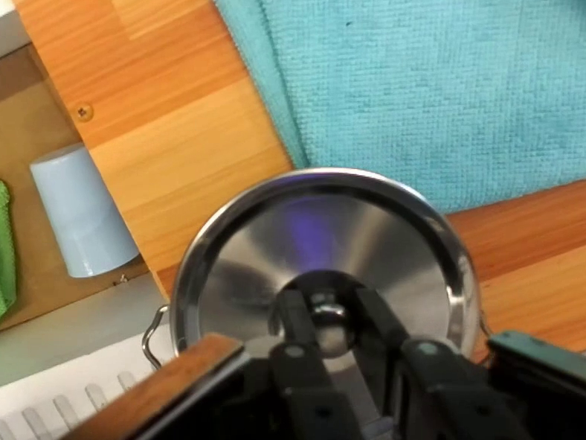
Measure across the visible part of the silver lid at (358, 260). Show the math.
True span ≈ 9.1 cm
Edge pixels: (184, 259), (472, 261)
Span in pixels = √((472 − 184)² + (261 − 259)²) = 288 px
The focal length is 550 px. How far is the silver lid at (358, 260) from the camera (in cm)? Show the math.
Distance = focal length × true span / span in pixels = 550 × 9.1 / 288 = 17.4 cm
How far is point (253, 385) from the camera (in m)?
0.122
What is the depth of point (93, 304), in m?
0.338
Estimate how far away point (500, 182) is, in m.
0.218
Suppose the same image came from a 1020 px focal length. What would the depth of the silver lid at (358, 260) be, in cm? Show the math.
Distance = focal length × true span / span in pixels = 1020 × 9.1 / 288 = 32.2 cm
